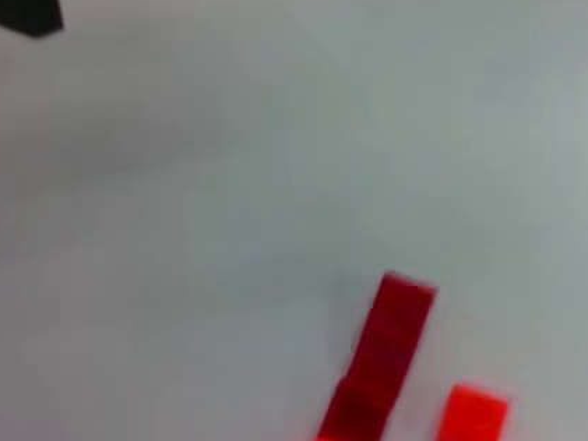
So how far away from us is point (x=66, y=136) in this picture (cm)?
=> It's about 27.5 centimetres away.
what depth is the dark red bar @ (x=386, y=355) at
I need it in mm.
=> That's 222 millimetres.
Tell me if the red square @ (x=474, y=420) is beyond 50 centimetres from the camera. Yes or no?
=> No.
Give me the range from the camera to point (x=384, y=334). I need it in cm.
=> I'd estimate 22.5 centimetres.
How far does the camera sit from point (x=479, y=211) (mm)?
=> It's 252 millimetres away.
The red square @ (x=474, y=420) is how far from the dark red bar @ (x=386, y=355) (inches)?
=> Estimated: 1.1 inches.
